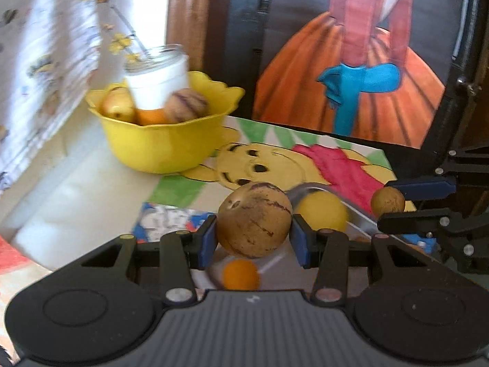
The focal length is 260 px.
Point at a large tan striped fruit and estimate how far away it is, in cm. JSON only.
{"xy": [185, 104], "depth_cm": 26.3}
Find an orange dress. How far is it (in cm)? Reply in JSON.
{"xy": [344, 34], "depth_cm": 59.3}
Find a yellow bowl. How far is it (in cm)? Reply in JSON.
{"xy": [174, 147], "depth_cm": 29.3}
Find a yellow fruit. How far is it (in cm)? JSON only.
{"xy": [118, 107], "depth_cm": 29.9}
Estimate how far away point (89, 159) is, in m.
0.33
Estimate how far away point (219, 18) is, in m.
0.59
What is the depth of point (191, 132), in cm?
28.4
